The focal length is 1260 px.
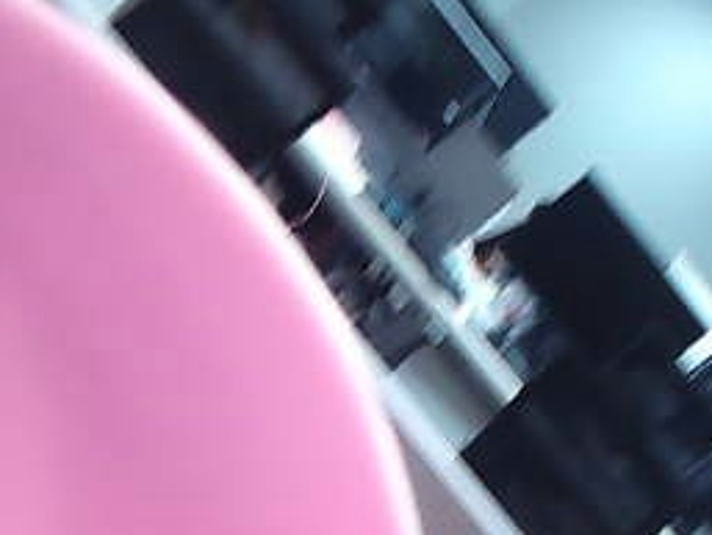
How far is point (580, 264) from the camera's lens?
145.61 inches

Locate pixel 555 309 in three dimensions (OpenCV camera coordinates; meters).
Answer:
(0.587, 0.122, 3.701)

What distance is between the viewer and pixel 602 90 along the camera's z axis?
5255 millimetres

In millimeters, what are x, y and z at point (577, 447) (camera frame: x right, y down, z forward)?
(490, 397, 2749)

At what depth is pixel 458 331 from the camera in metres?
3.535

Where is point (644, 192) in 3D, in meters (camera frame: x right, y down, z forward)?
(1.157, -0.297, 5.099)

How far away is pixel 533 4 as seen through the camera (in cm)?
540.6

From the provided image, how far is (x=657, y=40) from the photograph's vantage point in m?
5.223

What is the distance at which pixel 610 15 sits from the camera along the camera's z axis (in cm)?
530.3

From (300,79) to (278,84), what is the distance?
0.053 m

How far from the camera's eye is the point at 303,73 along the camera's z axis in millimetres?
2920

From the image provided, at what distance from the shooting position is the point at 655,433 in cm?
270.7

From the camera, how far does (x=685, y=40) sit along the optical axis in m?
5.190
